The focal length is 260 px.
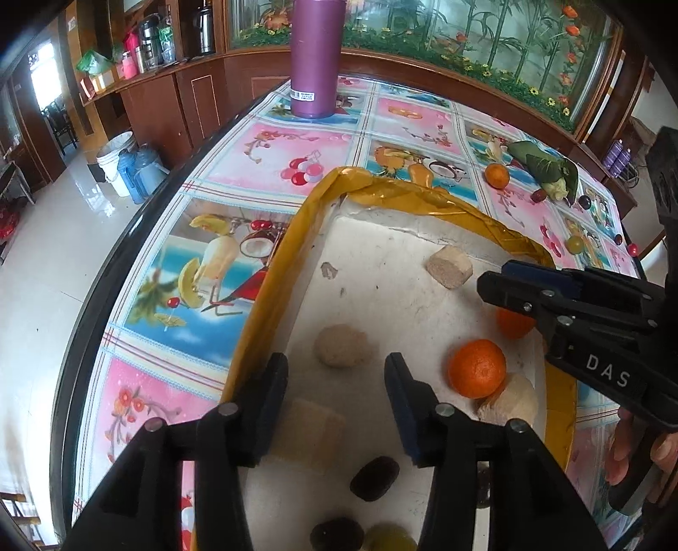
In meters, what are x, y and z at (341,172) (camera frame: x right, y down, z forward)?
(0.004, -0.075, 0.152)

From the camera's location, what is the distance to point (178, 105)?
2.699 feet

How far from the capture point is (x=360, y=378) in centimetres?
13.9

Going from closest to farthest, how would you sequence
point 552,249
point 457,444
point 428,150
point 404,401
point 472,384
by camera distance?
1. point 457,444
2. point 404,401
3. point 472,384
4. point 552,249
5. point 428,150

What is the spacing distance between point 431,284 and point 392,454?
0.114 meters

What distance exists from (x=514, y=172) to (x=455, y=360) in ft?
1.070

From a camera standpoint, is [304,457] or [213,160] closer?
[304,457]

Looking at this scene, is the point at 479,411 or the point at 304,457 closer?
the point at 304,457

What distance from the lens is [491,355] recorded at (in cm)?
12.2

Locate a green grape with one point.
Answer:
(390,537)

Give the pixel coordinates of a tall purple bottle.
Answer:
(313,55)

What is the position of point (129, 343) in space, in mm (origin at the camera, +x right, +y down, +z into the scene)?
(-139, 35, 133)

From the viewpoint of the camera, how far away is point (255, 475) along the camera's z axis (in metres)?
0.107

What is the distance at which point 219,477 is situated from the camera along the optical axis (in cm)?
4.8

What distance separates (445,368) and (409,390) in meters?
0.070

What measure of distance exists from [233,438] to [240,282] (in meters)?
0.115

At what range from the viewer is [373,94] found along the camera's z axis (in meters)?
0.331

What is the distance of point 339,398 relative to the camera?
13.3 centimetres

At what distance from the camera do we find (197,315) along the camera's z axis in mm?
150
